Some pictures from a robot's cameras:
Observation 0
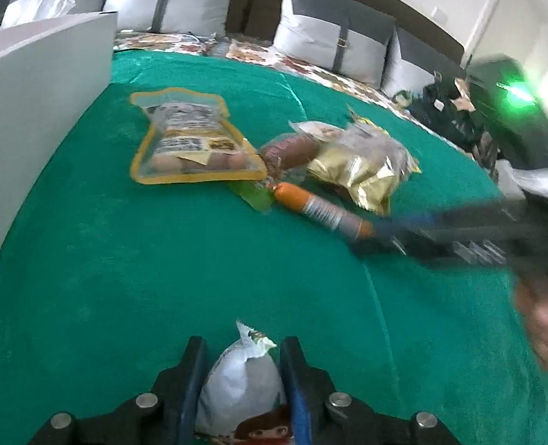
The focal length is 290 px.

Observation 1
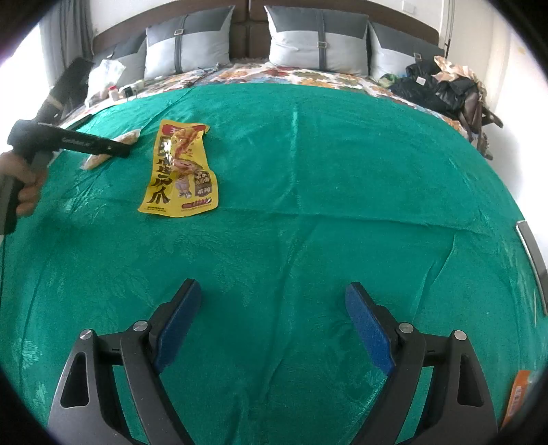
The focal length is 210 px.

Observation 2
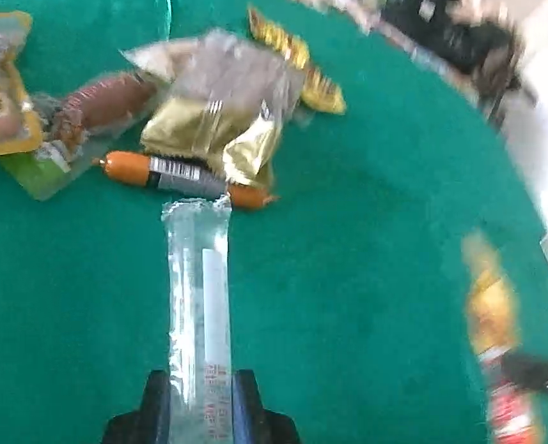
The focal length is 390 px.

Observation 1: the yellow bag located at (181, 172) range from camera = 177 millimetres.
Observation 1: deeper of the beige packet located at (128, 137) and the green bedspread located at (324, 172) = The beige packet.
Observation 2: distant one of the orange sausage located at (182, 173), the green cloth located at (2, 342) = The orange sausage.
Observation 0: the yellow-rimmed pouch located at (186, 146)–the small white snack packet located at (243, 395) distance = 168 millimetres.
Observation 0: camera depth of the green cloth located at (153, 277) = 137 millimetres.
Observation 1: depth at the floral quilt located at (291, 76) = 729 millimetres.
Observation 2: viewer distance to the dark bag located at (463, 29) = 1189 millimetres.
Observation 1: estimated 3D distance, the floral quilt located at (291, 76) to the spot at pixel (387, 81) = 514 millimetres.
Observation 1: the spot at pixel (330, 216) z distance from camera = 156 millimetres.
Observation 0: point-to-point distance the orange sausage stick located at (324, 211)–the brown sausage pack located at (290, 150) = 66 millimetres.
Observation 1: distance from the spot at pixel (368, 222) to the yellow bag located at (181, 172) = 165 millimetres.
